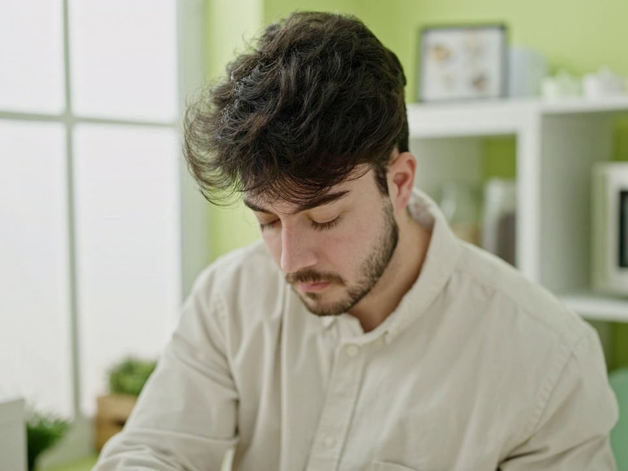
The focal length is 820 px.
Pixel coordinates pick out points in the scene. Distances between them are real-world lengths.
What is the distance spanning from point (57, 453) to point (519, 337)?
141 centimetres

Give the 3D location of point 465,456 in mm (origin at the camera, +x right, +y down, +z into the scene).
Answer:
(221, 322, 1185)

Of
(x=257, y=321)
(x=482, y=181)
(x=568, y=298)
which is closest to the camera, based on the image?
(x=257, y=321)

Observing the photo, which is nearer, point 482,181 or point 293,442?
point 293,442

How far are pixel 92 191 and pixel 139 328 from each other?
43 centimetres

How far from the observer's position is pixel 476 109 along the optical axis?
2048mm

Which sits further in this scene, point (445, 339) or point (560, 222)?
point (560, 222)

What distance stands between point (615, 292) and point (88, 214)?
4.46ft

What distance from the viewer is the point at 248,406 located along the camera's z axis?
135cm

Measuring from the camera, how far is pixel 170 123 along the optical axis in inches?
95.8

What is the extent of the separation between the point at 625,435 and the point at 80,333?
4.62 feet

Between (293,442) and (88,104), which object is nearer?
(293,442)

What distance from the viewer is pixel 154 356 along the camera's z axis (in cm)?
240

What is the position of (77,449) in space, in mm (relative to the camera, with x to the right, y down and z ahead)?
(-626, 568, 2204)

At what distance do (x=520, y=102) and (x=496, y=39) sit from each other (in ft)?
1.01

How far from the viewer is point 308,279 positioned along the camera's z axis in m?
1.16

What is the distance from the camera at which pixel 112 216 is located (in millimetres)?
2269

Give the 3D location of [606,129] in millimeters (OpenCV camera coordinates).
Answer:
(797, -288, 2195)

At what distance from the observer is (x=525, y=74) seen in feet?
7.11

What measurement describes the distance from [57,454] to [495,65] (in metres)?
1.54

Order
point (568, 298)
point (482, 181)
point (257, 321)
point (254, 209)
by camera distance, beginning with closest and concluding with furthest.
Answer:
point (254, 209), point (257, 321), point (568, 298), point (482, 181)

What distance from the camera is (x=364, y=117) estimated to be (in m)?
1.06

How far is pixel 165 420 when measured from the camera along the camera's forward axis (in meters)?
1.29
